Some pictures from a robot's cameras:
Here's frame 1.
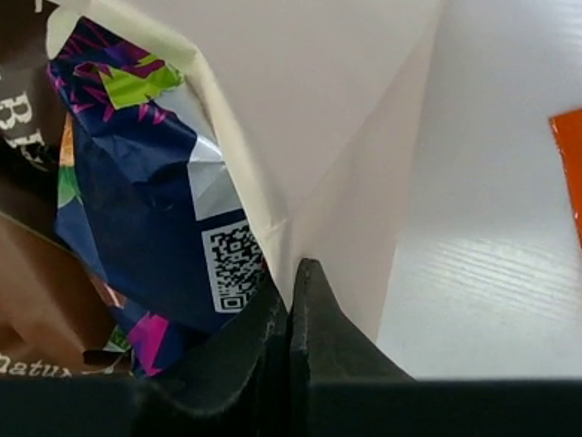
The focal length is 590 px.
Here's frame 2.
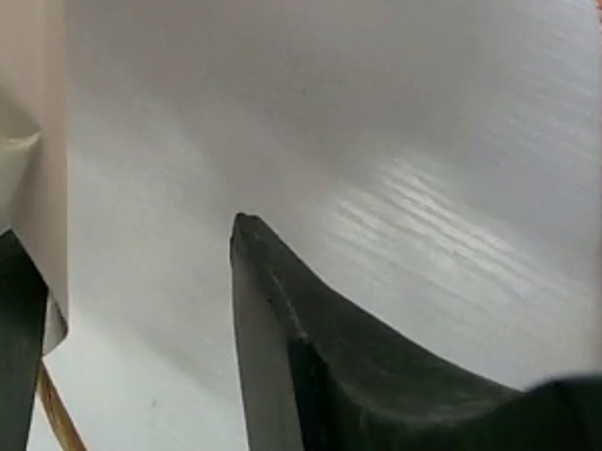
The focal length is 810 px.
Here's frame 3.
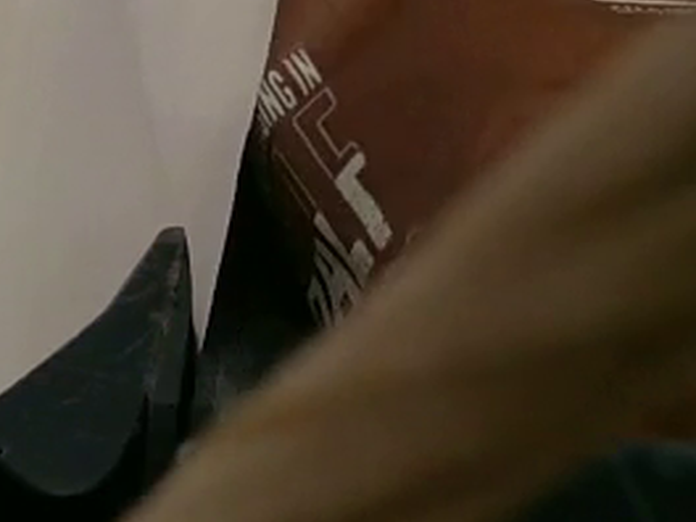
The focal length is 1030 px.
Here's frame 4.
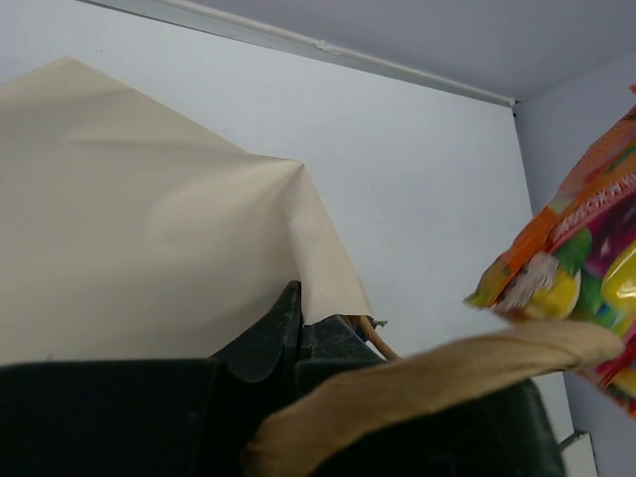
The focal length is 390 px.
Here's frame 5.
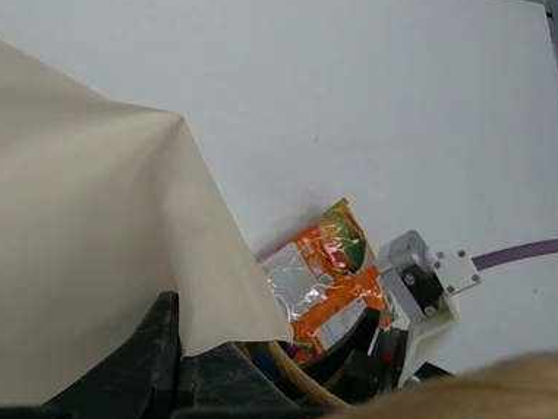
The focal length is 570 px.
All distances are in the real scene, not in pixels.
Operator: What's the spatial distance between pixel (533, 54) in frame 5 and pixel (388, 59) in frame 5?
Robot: Roughly 0.281 m.
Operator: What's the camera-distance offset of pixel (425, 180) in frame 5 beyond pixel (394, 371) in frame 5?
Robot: Something like 0.336 m.
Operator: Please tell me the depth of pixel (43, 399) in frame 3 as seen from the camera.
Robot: Depth: 0.085 m.
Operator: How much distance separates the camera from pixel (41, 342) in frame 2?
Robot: Close to 0.131 m.
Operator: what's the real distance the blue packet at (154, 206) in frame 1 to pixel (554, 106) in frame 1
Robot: approx 0.263 m
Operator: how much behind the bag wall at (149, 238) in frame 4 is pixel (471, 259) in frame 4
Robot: About 0.331 m.
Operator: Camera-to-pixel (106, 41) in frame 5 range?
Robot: Roughly 0.459 m.
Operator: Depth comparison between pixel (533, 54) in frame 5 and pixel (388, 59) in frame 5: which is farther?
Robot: That would be pixel (533, 54) in frame 5.
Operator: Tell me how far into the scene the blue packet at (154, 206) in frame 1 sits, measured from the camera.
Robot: Approximately 0.155 m.
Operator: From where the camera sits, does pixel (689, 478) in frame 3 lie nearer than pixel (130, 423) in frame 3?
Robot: Yep.
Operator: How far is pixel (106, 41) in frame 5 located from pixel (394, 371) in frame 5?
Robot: Around 0.335 m, point to point.
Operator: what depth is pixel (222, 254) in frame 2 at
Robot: That's 0.227 m.
